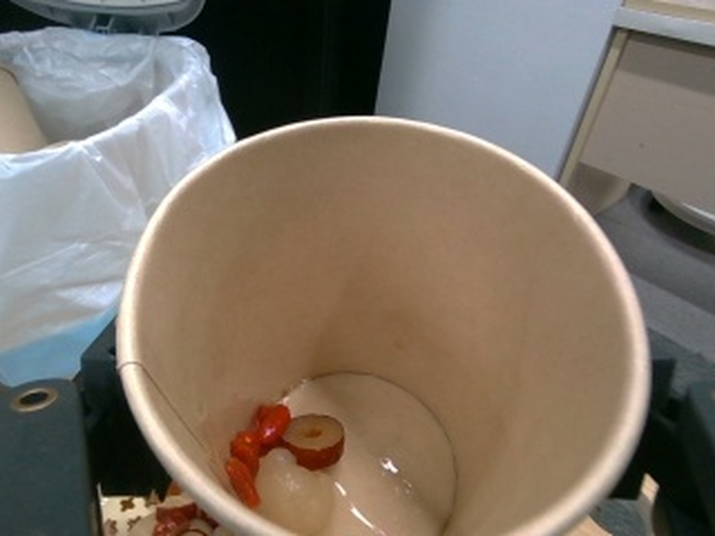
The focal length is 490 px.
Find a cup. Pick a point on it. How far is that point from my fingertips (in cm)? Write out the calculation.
Where the fingertips would meet: at (345, 296), depth: about 11.2 cm
Cup: at (394, 324), depth: about 14.5 cm
Forward = object depth - fingertip depth = 14.5 - 11.2 = 3.3 cm
Right of the fingertips: about 1.7 cm
Down from the fingertips: about 1.1 cm
Total distance = sqrt(forward^2 + right^2 + down^2) = sqrt(3.3^2 + 1.7^2 + 1.1^2) = 3.9 cm
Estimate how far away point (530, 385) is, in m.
0.091
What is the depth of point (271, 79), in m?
1.569
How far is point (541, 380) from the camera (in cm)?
8.8
